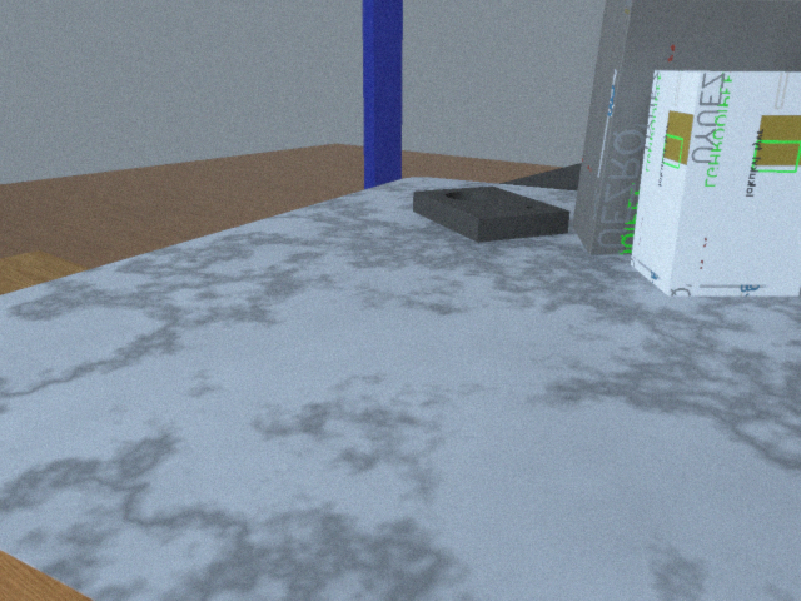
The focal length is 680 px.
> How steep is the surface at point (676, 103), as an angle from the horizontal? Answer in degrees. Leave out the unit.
90
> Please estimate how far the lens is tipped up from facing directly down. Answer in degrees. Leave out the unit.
71
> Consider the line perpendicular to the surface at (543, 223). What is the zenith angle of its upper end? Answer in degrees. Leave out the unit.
90
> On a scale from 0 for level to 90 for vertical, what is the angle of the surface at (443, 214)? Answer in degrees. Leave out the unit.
90
